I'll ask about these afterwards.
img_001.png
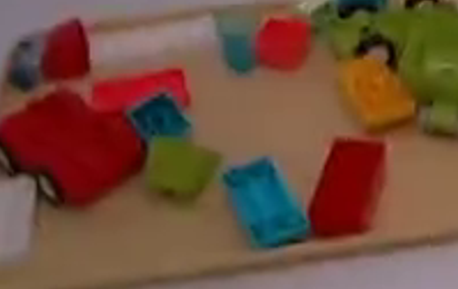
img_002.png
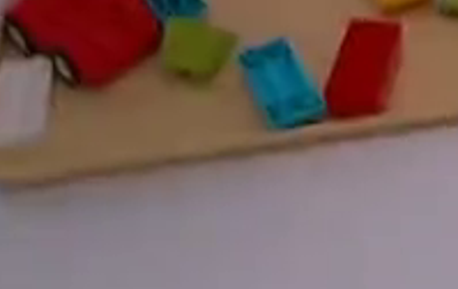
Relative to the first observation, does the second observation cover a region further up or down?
down

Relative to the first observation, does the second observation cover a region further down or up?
down

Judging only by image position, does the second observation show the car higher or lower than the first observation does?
higher

